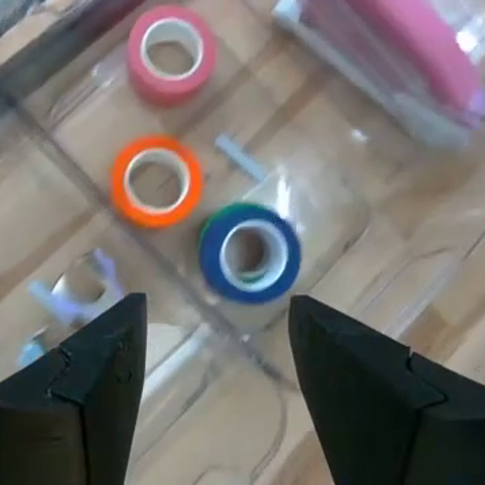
If a robot sorting these two by position mixed up its rule and ordered them right-to-left instead of left-to-right, which comes first, the pink tape roll @ [167, 24] or the blue roll @ [251, 217]?
A: the pink tape roll
B: the blue roll
B: the blue roll
Sweeping your gaze down the frame from its upper edge, which would you notice first, the blue roll @ [251, 217] or the pink tape roll @ [167, 24]?
A: the pink tape roll
B: the blue roll
A: the pink tape roll
From the viewpoint of someone looking back toward the camera, is the blue roll @ [251, 217] right of the pink tape roll @ [167, 24]?
A: yes
B: no
B: no
